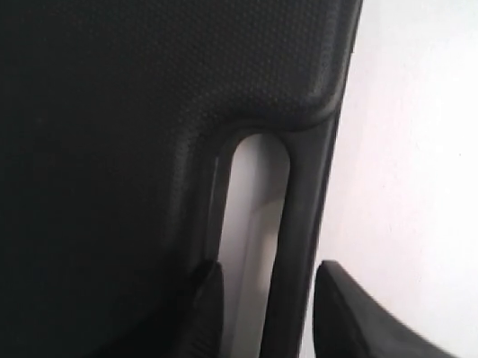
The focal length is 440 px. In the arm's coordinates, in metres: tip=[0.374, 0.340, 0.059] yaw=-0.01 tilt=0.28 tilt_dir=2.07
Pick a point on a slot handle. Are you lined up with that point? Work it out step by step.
Slot handle: pixel (256, 246)
Going straight down, the gripper lands at: (278, 279)
Offset right in the image ≈ -0.013 m
Offset up in the image ≈ 0.002 m
Image right, in the arm's axes = (cos(yaw), sin(yaw)) = (cos(-0.01), sin(-0.01)) = (1.000, -0.010)
Image up, in the arm's axes = (-sin(yaw), cos(yaw)) = (0.010, 1.000)
Move = offset right · image right + offset up · image up = -0.013 · (1.000, -0.010) + 0.002 · (0.010, 1.000) = (-0.013, 0.002) m
Target = tip + move = (0.374, 0.340) + (-0.013, 0.002) = (0.361, 0.342) m
Distance to move = √((-0.013)² + 0.002²) = 0.013 m
Lined up (within 0.02 m)? 0.013 < 0.02, so yes
